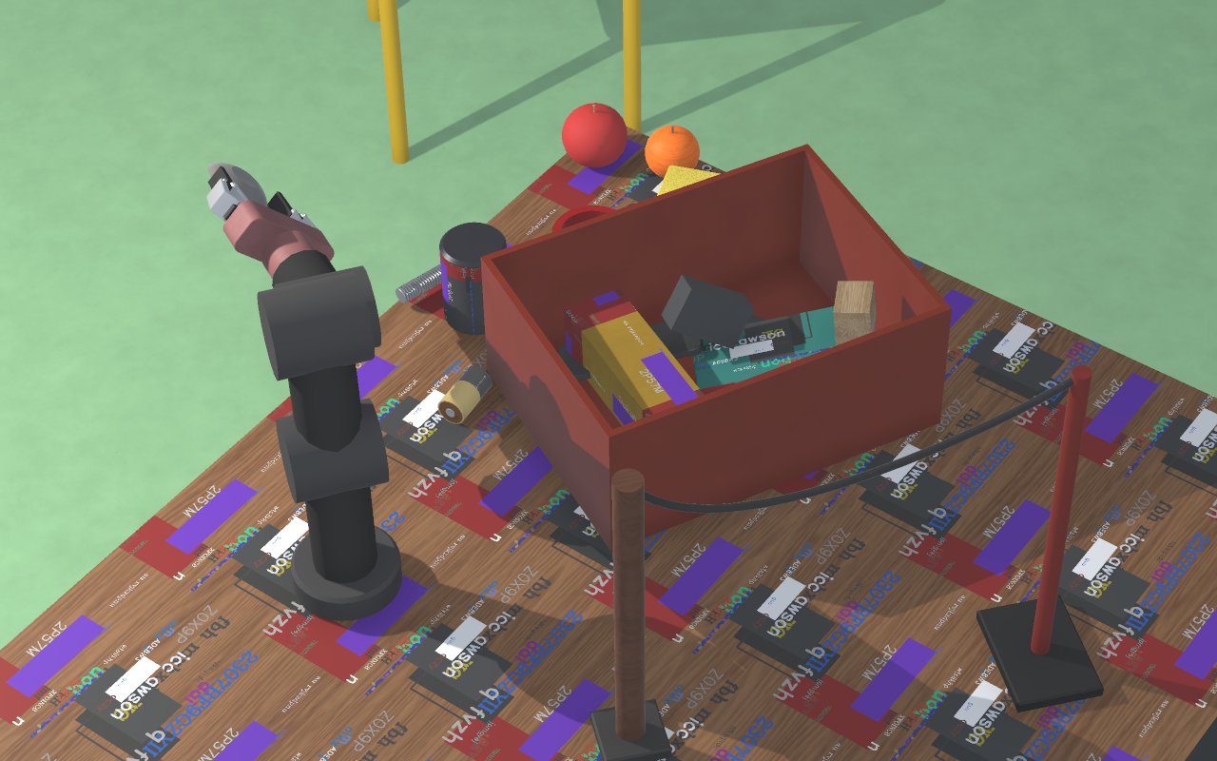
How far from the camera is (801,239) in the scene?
3156 millimetres

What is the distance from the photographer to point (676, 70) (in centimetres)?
463.6

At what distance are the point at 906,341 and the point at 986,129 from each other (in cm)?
170.3

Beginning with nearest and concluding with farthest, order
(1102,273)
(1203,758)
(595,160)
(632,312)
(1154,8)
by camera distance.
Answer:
(1203,758), (632,312), (595,160), (1102,273), (1154,8)

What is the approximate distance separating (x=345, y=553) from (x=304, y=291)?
1.043 ft

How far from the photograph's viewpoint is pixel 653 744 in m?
2.68

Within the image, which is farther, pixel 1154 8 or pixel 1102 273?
pixel 1154 8

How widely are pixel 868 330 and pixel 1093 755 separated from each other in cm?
51.9

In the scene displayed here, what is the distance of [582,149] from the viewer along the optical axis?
10.717ft

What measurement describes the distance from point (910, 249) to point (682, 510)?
1903 mm

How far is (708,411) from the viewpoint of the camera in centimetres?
280.5

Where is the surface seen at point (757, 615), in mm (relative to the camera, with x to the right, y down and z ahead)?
(151, 238, 2813)

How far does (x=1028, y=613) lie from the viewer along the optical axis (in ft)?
9.16

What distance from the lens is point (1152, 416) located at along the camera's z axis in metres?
3.01

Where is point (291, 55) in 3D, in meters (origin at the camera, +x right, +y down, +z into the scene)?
(-0.534, -0.547, 4.678)

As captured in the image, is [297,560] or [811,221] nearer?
[297,560]

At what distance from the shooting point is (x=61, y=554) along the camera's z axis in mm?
3887
